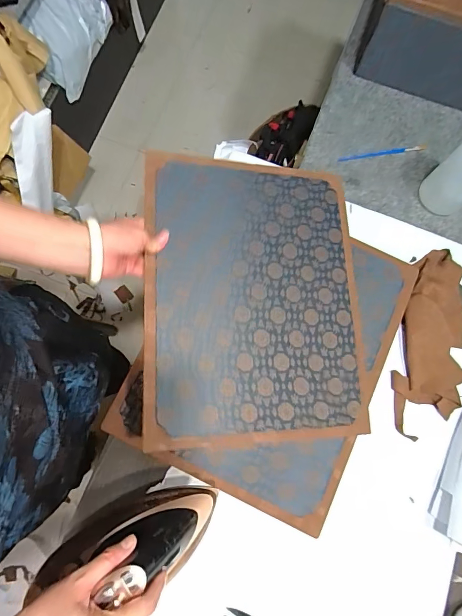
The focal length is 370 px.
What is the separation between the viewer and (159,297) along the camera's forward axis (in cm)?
50.9

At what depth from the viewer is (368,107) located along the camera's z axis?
0.683 m

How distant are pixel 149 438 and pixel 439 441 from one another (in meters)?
0.452

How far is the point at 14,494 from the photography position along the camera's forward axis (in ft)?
0.928

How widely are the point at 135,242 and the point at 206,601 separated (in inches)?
20.27

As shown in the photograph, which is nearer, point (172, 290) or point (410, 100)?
point (172, 290)

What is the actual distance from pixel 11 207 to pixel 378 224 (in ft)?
1.843

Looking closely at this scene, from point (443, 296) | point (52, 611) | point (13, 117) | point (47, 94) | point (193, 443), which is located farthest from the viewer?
point (47, 94)

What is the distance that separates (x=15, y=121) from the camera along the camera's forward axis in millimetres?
871

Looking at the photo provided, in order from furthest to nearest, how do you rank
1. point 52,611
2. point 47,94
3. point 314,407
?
1. point 47,94
2. point 314,407
3. point 52,611

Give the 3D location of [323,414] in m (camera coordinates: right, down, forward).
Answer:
(0.133, 0.153, 0.531)

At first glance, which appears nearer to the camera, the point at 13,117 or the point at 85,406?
the point at 85,406

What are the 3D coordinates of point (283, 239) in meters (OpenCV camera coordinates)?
(0.081, -0.106, 0.574)

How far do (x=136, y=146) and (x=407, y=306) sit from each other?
3.959 feet

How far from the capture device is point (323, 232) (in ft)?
1.952

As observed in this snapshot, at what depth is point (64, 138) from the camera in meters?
1.155

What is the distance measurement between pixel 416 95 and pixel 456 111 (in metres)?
0.085

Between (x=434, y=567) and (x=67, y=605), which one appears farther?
(x=434, y=567)

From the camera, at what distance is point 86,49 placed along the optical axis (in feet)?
3.444

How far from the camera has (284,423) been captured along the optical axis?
1.681 ft

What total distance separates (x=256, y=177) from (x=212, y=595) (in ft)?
2.050

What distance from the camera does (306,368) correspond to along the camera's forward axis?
0.538 meters

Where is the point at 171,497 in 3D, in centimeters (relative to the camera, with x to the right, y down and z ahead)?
(-7.2, 23.1, 45.3)
